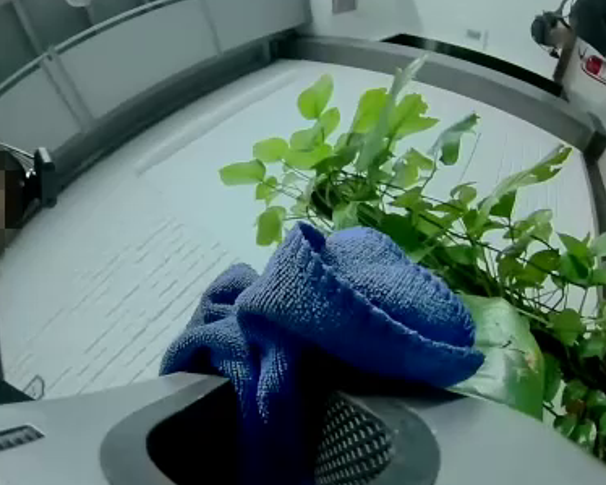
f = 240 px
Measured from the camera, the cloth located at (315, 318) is 6.2 centimetres away.
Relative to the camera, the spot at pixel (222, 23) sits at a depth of 166.3 centimetres.
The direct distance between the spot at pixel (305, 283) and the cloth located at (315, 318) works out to 1.0 centimetres.
